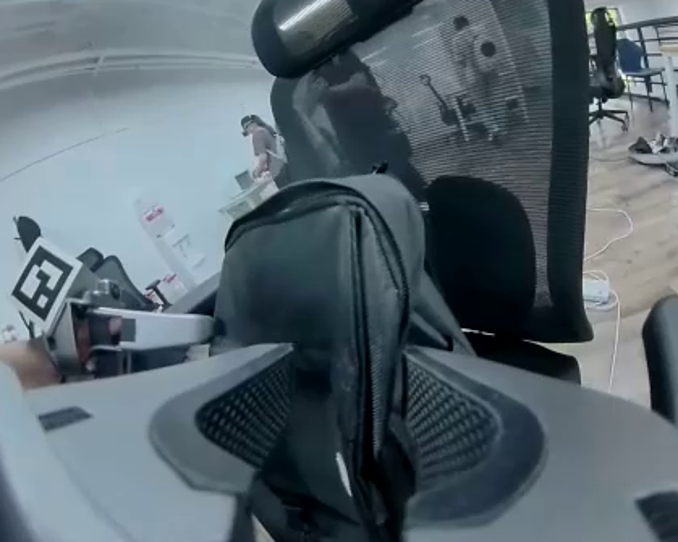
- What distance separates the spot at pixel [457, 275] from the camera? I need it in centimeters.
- 36.7 cm.
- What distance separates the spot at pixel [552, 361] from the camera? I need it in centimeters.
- 33.2 cm.
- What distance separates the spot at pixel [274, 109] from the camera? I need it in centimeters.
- 43.2 cm.
